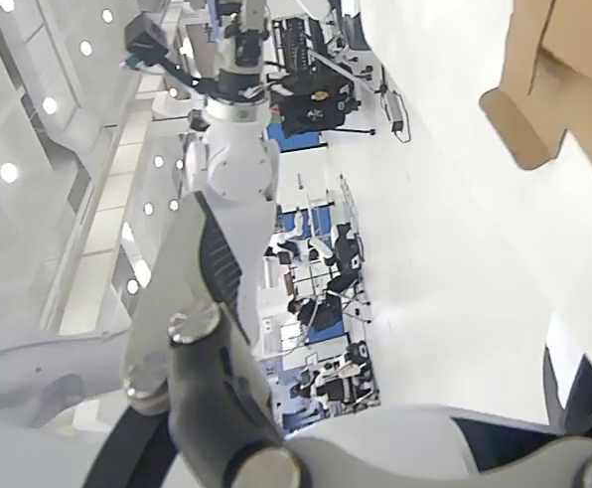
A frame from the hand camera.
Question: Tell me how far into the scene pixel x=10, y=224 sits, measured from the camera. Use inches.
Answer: 228.2 in.

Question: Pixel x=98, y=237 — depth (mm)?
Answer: 6515 mm.

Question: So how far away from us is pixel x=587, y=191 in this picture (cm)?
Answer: 22.9 cm.

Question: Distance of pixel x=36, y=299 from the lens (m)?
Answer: 5.958 m.

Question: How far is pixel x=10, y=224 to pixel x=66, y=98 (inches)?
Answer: 68.2 in.

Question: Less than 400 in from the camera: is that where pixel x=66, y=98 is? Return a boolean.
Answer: True

